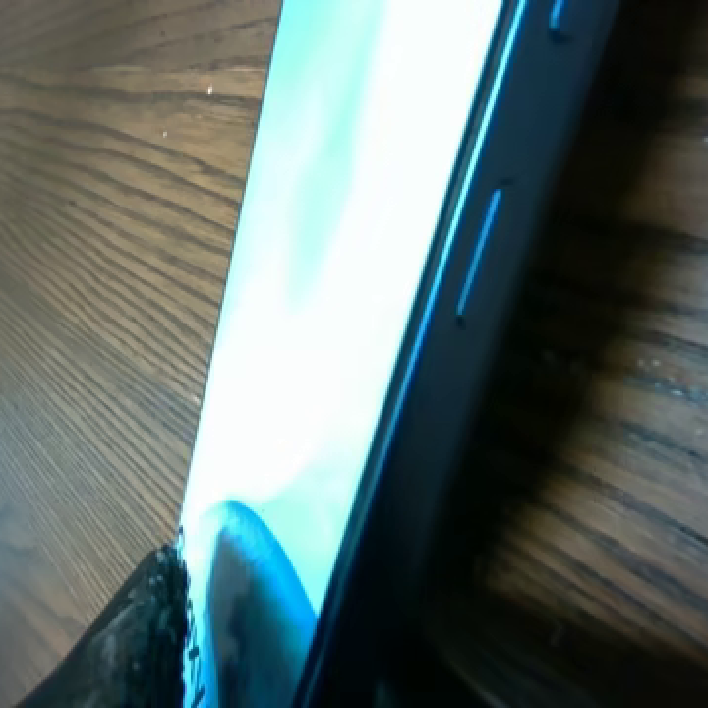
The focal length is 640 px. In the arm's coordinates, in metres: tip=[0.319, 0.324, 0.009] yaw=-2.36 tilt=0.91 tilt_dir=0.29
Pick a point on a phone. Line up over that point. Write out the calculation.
Phone: pixel (423, 91)
Where the gripper would land: (271, 585)
Error right in the image ≈ 0.027 m
Error up in the image ≈ 0.064 m
Image right, in the arm's axes = (cos(yaw), sin(yaw)) = (cos(-2.36), sin(-2.36)) = (-0.710, -0.704)
Image up, in the arm's axes = (-sin(yaw), cos(yaw)) = (0.704, -0.710)
Move = error right * image right + error up * image up = 0.027 * (-0.710, -0.704) + 0.064 * (0.704, -0.710) = (0.026, -0.064) m
Target = tip + move = (0.319, 0.324) + (0.026, -0.064) = (0.345, 0.260) m
Length of the move = sqrt(0.026^2 + (-0.064)^2) = 0.069 m
Lined up to begin with (within 0.02 m)? 0.069 >= 0.02, so no
